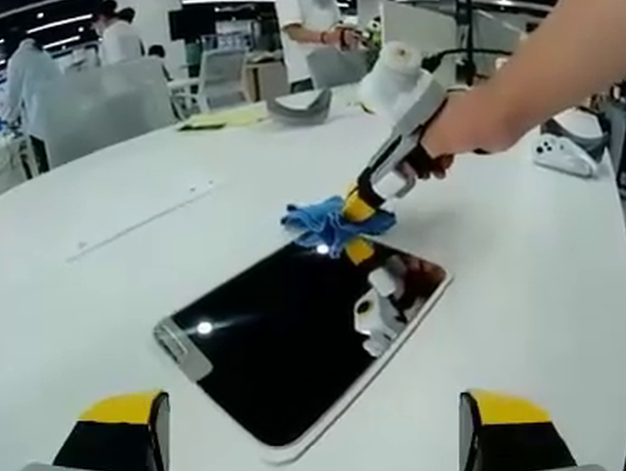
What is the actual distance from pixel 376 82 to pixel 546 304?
261 mm

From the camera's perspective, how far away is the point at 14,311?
0.294 m

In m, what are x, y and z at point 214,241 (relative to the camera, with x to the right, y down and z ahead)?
(-0.115, 0.007, 0.403)

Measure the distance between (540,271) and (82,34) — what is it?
21.977ft

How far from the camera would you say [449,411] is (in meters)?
0.201

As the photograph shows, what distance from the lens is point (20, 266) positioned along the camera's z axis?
14.69 inches

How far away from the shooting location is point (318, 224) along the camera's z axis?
1.291ft

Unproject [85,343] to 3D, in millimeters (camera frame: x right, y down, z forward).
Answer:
(-206, 98, 262)

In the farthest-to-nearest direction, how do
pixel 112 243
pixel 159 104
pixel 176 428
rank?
pixel 159 104, pixel 112 243, pixel 176 428

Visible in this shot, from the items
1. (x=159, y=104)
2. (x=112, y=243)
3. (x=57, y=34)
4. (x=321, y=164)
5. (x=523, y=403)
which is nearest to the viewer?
(x=523, y=403)

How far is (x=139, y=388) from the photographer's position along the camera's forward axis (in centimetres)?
22.6

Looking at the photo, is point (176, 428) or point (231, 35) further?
point (231, 35)

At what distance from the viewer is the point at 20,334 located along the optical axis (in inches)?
10.35

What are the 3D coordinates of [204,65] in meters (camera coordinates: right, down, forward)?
(-0.841, -1.329, 2.448)

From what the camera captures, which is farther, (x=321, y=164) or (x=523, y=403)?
(x=321, y=164)

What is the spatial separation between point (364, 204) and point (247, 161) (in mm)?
338

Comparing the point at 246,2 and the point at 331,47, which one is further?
the point at 246,2

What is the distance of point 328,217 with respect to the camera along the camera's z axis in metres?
0.393

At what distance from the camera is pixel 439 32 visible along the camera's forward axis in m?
1.285

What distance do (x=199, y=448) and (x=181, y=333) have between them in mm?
106

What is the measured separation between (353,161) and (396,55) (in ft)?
1.090

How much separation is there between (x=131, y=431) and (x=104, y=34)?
2715 millimetres

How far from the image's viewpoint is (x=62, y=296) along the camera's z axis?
319 mm
